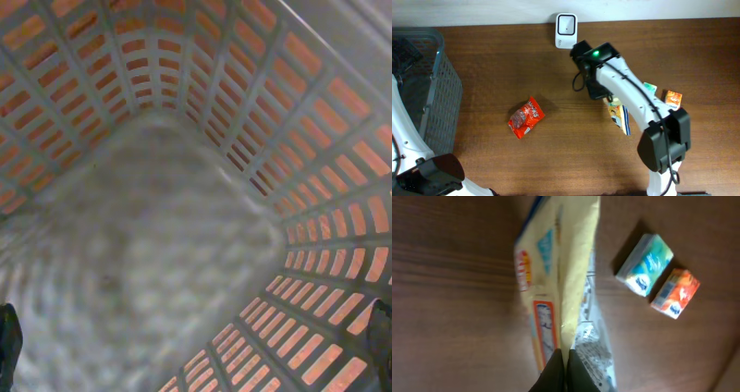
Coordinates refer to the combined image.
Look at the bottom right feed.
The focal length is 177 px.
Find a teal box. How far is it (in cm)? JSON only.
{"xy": [644, 264], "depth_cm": 24.0}
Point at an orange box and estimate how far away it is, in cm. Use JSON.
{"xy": [675, 294], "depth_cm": 29.1}
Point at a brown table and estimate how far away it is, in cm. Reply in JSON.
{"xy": [456, 304], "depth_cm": 19.3}
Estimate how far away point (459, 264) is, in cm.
18.0
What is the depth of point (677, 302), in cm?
29.5
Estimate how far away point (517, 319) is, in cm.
22.6
